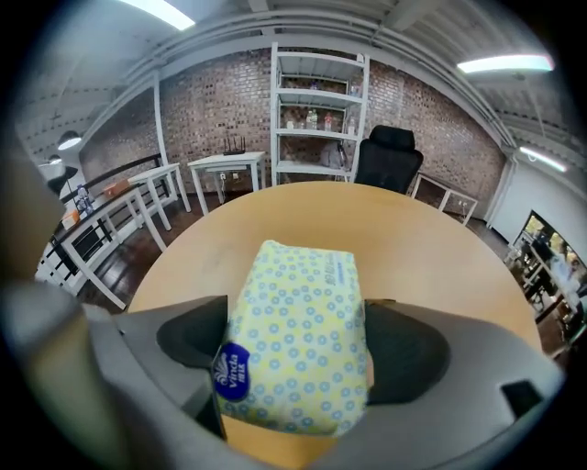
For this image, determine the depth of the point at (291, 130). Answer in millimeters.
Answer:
1284
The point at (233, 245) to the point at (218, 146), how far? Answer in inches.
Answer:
93.1
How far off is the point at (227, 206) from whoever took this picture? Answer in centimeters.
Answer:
37.0
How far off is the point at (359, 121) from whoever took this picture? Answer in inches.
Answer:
45.8
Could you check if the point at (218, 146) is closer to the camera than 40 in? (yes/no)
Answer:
no
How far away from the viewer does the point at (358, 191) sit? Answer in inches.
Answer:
20.9
